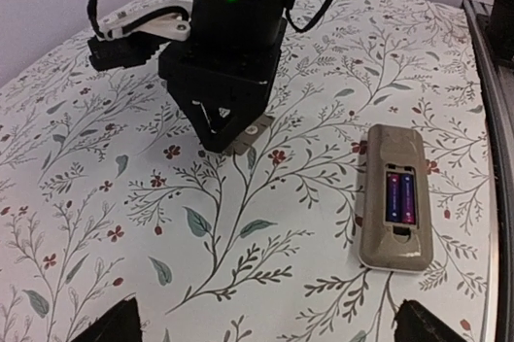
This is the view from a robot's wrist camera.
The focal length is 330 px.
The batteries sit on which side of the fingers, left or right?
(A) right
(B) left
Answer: (A) right
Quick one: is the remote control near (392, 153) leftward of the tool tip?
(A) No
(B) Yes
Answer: (A) No
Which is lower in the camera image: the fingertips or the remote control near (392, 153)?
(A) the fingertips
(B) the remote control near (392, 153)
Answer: (A) the fingertips
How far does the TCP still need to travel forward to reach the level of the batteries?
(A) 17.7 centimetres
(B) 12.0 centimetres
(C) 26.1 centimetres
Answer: (B) 12.0 centimetres
